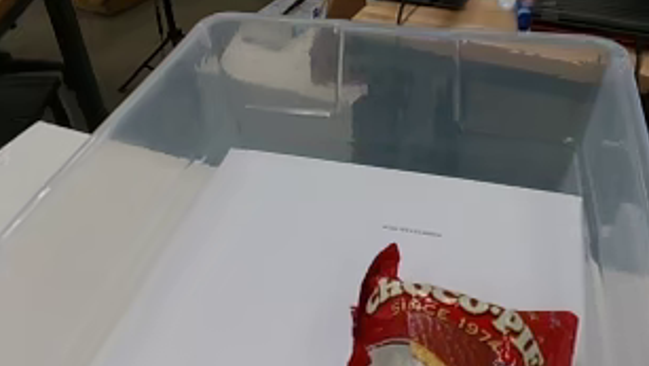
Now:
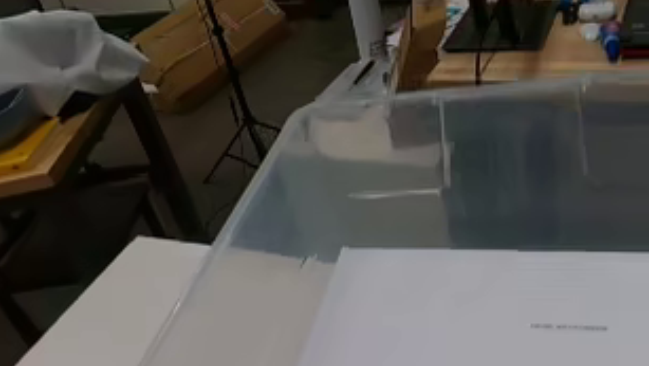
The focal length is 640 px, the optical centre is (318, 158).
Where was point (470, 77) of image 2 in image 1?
[391, 25]
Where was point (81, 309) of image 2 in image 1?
out of view
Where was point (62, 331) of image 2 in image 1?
out of view
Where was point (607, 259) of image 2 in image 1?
[453, 187]
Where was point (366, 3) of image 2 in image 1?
out of view
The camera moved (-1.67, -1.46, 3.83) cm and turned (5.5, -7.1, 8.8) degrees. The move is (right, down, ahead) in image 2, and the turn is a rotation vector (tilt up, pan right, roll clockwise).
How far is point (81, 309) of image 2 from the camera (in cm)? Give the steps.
Match in image 1: out of view, so can't triangulate
Depth ~ 66.1 cm
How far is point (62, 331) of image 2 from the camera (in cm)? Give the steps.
Match in image 1: out of view, so can't triangulate
Depth ~ 64.1 cm
